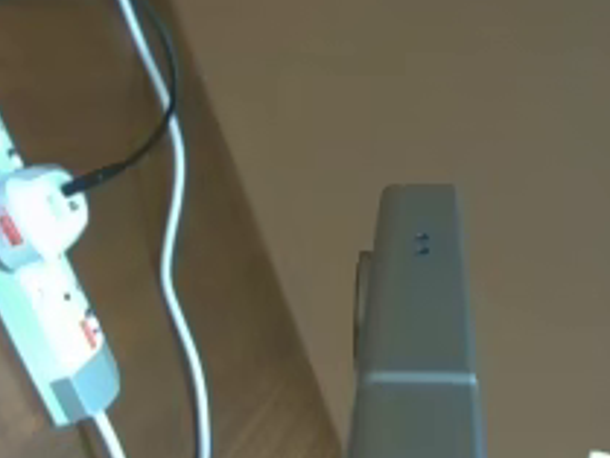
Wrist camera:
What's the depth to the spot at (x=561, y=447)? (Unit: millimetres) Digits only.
947

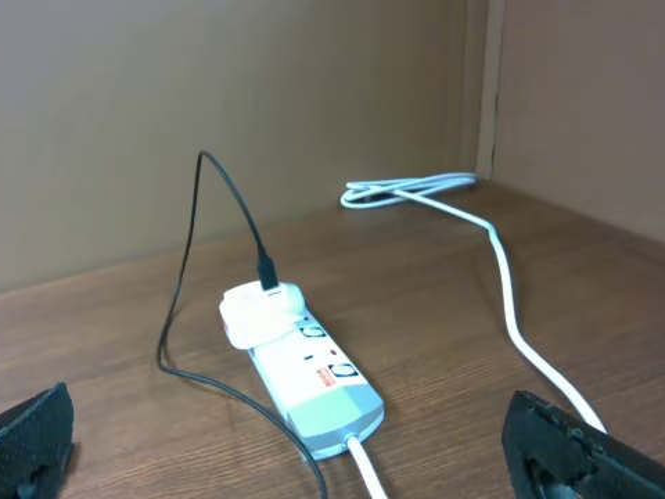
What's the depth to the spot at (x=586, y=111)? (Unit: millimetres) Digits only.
555

